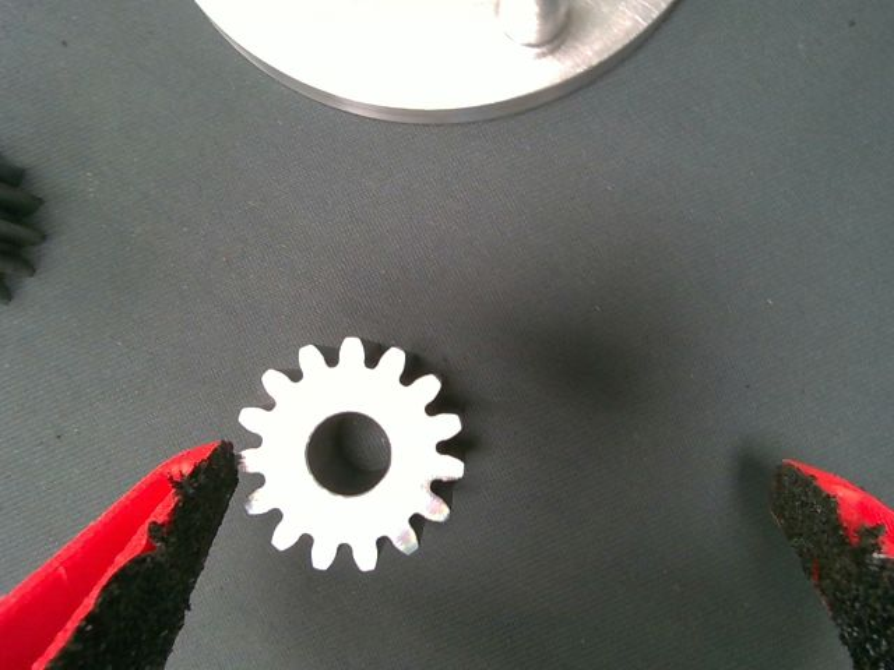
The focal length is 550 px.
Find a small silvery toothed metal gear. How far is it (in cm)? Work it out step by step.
Pixel: (349, 387)
Endpoints: (344, 340), (359, 568)
Apparent span = sqrt((359 - 344)^2 + (568 - 340)^2) = 228 px
True span ≈ 4.3 cm
Distance = focal length * true span / apparent span = 550 * 4.3 / 228 = 10.4 cm
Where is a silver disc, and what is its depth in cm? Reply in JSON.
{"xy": [416, 62], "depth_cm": 11.9}
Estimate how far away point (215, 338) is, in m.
0.12
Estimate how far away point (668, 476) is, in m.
0.12
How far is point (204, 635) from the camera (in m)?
0.12
